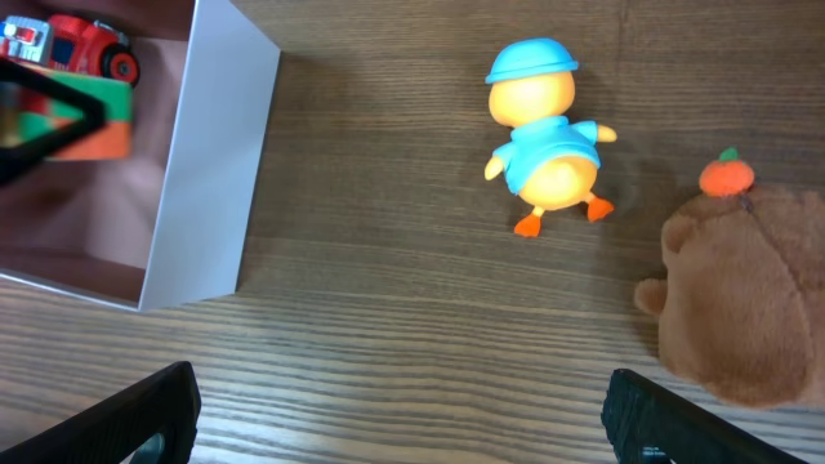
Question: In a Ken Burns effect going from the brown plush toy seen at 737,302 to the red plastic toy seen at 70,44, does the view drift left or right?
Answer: Left

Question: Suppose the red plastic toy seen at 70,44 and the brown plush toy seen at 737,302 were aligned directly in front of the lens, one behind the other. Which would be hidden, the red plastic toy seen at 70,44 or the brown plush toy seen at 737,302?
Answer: The red plastic toy

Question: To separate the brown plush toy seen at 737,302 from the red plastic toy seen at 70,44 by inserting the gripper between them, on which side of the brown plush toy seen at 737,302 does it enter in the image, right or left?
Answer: Left

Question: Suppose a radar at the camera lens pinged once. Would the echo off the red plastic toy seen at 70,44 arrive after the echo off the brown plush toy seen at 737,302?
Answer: Yes

